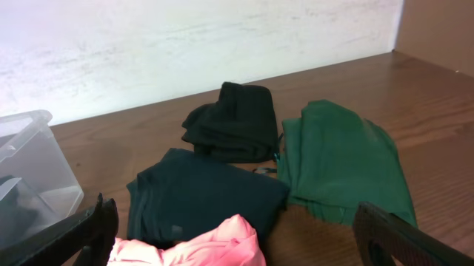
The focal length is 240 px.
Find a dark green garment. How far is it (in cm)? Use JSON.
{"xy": [339, 169], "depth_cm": 26.2}
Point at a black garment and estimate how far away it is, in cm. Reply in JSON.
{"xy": [231, 133], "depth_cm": 34.3}
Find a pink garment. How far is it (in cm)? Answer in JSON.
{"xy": [226, 246], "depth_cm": 20.7}
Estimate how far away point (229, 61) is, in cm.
59.9
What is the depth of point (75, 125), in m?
0.578
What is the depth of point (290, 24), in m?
0.577
